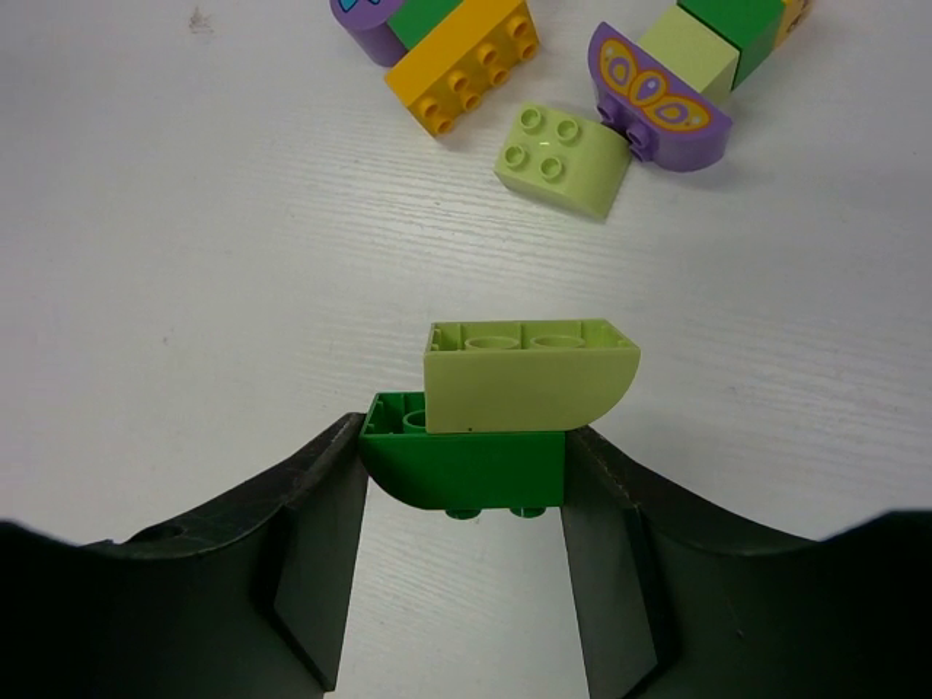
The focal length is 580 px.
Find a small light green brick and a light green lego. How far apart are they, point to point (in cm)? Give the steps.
Small light green brick: at (680, 42), depth ~ 20.3 cm
Light green lego: at (500, 374), depth ~ 12.6 cm
Offset in the image plane ~ 13.4 cm
Depth offset = 20.3 - 12.6 = 7.7 cm
Distance = sqrt(offset in the image plane**2 + depth offset**2) = sqrt(13.4**2 + 7.7**2) = 15.5 cm
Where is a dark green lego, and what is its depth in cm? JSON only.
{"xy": [460, 474], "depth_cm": 13.2}
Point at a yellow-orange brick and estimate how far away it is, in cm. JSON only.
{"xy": [468, 57], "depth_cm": 23.2}
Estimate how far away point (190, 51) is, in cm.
31.6
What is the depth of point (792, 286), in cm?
21.5
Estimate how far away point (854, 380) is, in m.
0.206
